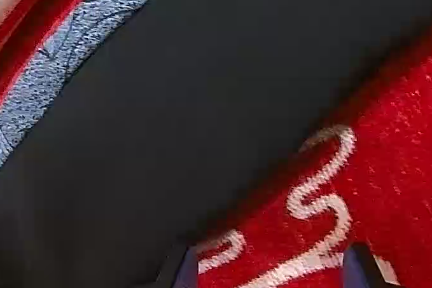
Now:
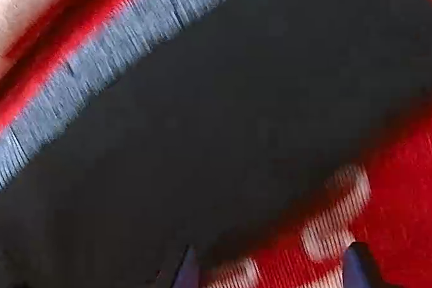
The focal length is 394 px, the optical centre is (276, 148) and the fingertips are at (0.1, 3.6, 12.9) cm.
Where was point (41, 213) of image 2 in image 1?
[29, 205]
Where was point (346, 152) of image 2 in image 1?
[328, 110]
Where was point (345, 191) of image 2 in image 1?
[329, 151]
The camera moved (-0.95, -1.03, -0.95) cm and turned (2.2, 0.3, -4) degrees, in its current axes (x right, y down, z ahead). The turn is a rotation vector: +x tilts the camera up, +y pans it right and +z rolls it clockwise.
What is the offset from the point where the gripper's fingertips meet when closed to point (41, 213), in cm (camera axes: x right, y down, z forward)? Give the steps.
In image 1: (29, 205)
Lens distortion: too large to triangulate
Depth ≈ 22.0 cm
Right of the camera ≈ -15.3 cm
Down from the camera ≈ 4.3 cm
From the fingertips = (right, down, depth) - fingertips = (-15.3, 4.3, 22.0) - (0.1, 3.6, 12.9) = (-15.4, 0.7, 9.1) cm
Is that point where the fingertips would close? no
